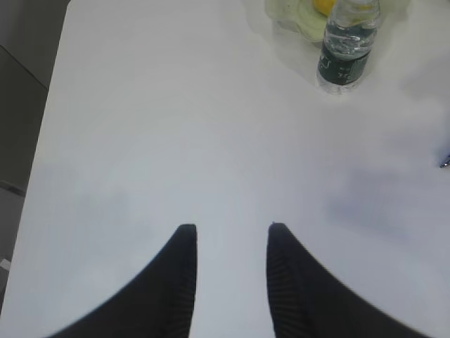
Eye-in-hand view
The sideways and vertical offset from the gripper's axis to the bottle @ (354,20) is 13.7 cm right and 7.5 cm up.
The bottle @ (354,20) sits 35.0 cm from the gripper's fingertips.
